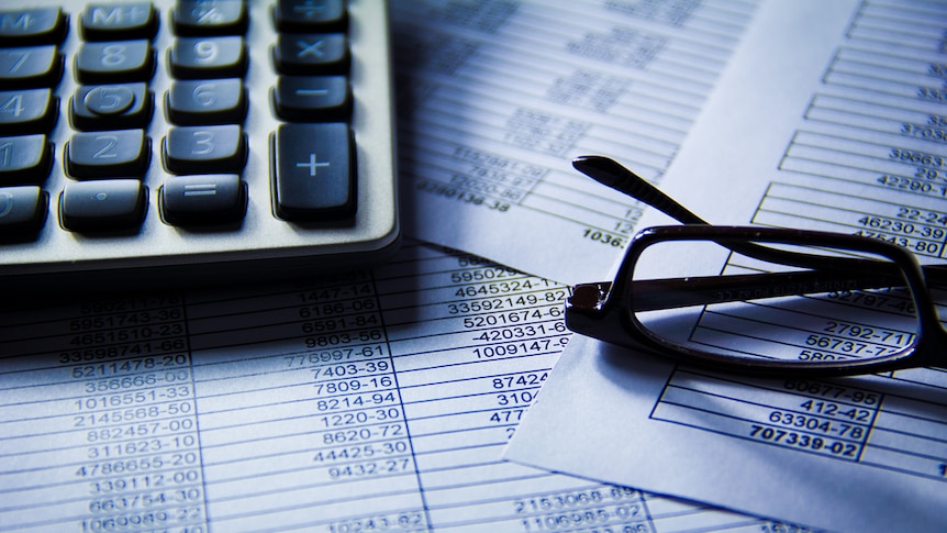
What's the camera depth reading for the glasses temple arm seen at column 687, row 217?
22.3 cm

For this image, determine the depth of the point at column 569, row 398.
21.6 cm

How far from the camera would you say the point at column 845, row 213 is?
23.9 cm

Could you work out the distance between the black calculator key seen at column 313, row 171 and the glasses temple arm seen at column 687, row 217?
6.8 cm

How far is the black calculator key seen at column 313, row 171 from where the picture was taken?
23.2 cm

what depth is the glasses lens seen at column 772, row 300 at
22.5 cm

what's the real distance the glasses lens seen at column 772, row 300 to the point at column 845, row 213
2.7 cm

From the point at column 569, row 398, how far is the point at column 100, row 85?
10.9 cm

